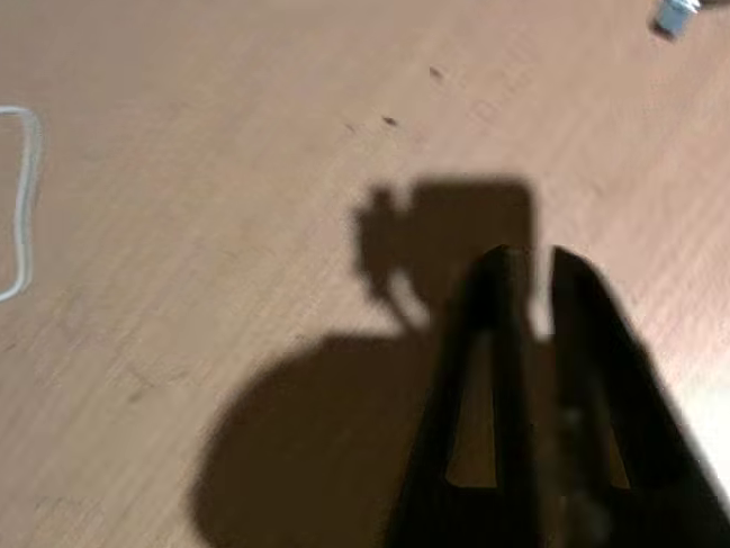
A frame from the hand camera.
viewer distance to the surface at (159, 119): 35.0 centimeters
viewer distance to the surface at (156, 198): 34.4 centimeters
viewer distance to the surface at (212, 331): 32.3 centimeters
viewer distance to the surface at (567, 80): 28.6 centimeters
